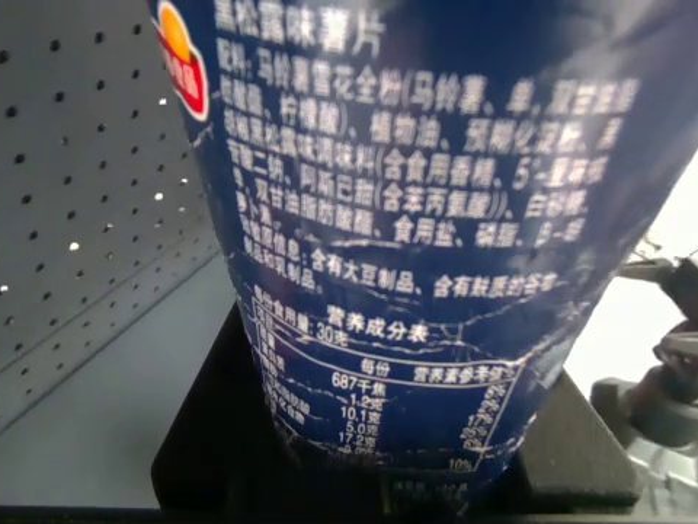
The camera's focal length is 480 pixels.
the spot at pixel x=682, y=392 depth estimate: 53.4 cm.
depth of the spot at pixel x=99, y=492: 28.8 cm.
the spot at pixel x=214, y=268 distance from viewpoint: 46.2 cm.
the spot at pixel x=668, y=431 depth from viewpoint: 57.1 cm.
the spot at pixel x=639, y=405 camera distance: 59.1 cm.
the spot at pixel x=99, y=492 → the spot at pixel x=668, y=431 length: 60.7 cm.
